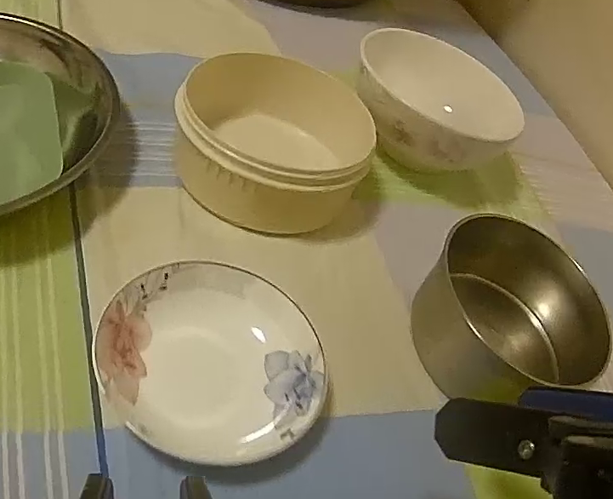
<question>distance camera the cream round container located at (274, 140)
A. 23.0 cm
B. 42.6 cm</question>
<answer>B.</answer>
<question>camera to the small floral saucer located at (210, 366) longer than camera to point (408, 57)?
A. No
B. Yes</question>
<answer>A.</answer>
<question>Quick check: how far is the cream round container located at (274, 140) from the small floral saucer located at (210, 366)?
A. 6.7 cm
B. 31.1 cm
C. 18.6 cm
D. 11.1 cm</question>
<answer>C.</answer>
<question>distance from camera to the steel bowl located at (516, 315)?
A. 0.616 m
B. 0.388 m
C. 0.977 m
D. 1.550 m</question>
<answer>B.</answer>
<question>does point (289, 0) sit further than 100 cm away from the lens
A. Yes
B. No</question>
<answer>B.</answer>
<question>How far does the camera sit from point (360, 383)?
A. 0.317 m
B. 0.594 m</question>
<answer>A.</answer>
